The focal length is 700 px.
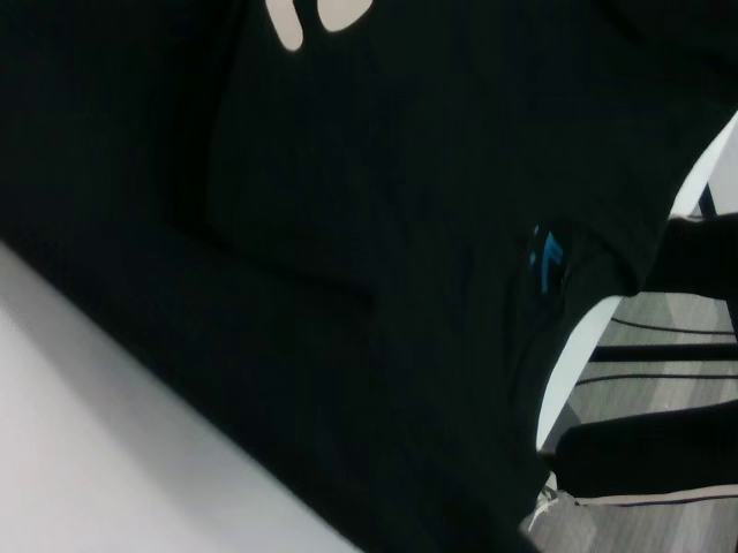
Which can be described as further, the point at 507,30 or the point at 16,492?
the point at 507,30

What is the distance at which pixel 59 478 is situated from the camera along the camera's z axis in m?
0.164

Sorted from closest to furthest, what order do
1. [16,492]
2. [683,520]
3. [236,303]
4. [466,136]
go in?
[16,492], [236,303], [466,136], [683,520]

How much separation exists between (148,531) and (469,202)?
186mm

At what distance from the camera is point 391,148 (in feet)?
0.853

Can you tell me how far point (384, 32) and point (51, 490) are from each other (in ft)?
0.614

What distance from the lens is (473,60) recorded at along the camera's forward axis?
305 mm

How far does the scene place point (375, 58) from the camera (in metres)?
0.254

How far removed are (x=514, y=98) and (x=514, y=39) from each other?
29mm

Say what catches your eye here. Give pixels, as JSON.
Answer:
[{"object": "blue neck label", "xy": [544, 256]}]

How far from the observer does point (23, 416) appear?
0.159m

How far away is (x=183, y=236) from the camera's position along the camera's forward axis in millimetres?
191

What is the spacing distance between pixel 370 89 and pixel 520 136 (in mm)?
115

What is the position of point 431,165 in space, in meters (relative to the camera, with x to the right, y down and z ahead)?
(0.028, -0.046, 0.280)

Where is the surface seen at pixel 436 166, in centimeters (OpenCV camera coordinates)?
(3.0, -4.6, 28.2)

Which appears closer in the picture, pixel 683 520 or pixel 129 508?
pixel 129 508

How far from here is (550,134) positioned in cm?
36.3

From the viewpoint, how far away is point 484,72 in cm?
31.4
